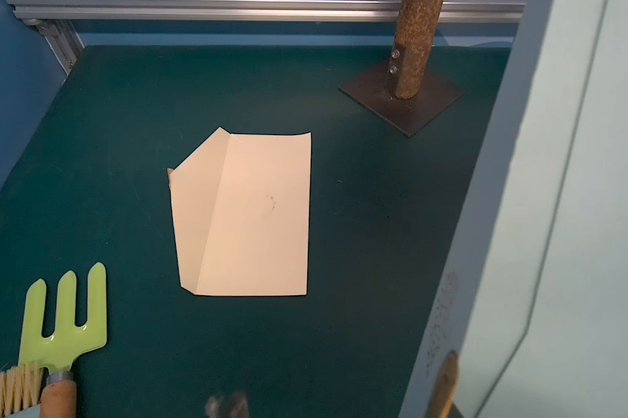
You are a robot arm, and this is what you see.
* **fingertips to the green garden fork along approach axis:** 15.8 centimetres
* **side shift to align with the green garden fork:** 24.8 centimetres to the left
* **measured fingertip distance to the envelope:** 35.1 centimetres
